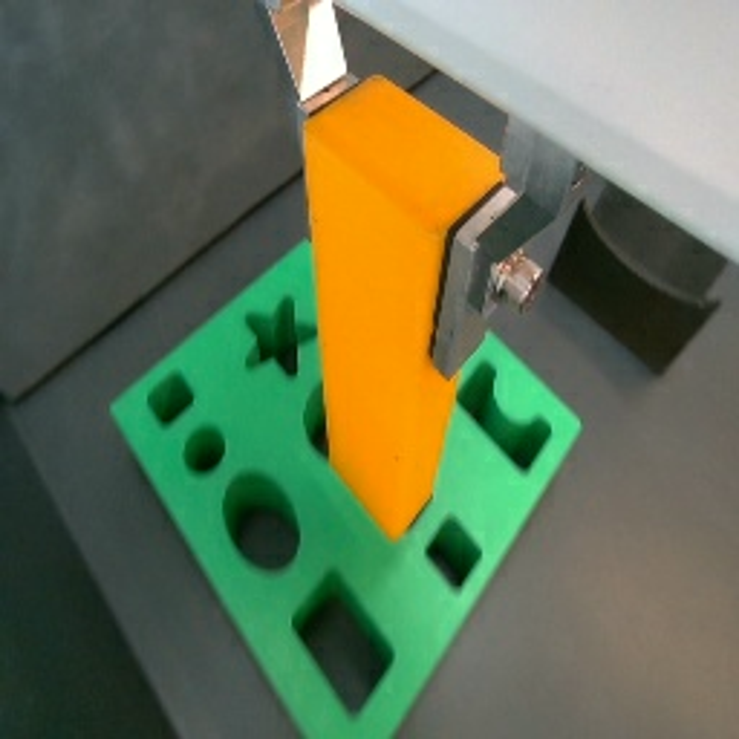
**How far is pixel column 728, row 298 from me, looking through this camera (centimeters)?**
43.6cm

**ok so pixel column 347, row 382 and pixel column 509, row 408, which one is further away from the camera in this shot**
Pixel column 509, row 408

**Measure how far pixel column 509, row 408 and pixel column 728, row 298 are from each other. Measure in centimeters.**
29.2cm

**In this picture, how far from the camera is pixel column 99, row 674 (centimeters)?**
24.6cm

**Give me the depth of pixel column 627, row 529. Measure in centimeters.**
33.5cm

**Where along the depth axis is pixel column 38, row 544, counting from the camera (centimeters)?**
27.6cm

